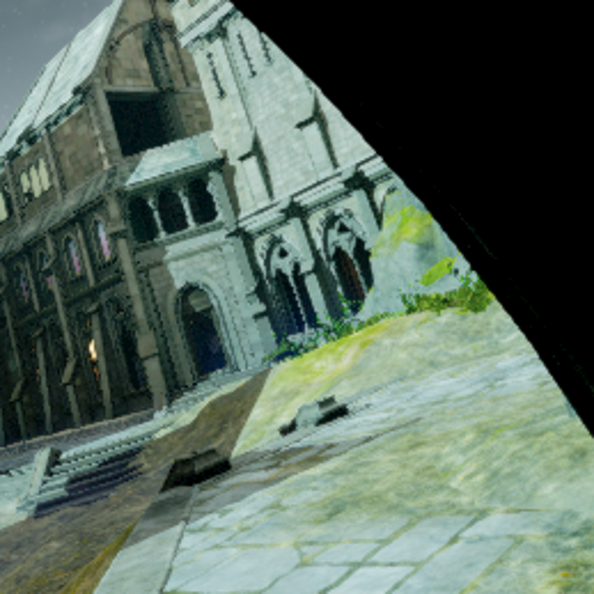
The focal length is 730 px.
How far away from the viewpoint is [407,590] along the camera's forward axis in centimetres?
525

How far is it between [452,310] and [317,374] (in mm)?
3815

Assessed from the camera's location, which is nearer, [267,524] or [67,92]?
[267,524]

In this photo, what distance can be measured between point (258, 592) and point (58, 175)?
32256 mm

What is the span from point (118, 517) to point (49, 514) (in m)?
4.94

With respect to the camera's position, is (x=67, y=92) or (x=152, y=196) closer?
(x=152, y=196)

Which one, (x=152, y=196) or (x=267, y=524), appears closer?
(x=267, y=524)

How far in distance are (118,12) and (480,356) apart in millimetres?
26573

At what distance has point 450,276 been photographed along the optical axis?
22.3 metres

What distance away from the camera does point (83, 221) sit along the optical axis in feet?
107

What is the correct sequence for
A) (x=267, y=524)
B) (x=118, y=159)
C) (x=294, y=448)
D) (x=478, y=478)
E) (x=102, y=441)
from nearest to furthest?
(x=478, y=478), (x=267, y=524), (x=294, y=448), (x=102, y=441), (x=118, y=159)

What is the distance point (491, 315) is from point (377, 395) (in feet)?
15.5

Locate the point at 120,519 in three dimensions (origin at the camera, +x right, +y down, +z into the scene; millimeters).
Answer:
(-3701, 4375, 15910)

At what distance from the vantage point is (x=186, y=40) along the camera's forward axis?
103 feet

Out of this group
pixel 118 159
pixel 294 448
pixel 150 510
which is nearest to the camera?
pixel 150 510

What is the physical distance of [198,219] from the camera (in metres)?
46.2

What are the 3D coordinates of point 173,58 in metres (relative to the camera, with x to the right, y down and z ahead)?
(-6.58, -12.60, 36.95)

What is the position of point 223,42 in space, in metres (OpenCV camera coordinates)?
(-3.15, -10.95, 30.16)

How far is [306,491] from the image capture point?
886 cm

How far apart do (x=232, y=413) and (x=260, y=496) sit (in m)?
12.2

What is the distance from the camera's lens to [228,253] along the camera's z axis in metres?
31.1

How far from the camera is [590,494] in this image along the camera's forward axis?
5.90 metres

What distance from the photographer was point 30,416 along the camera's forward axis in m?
36.8
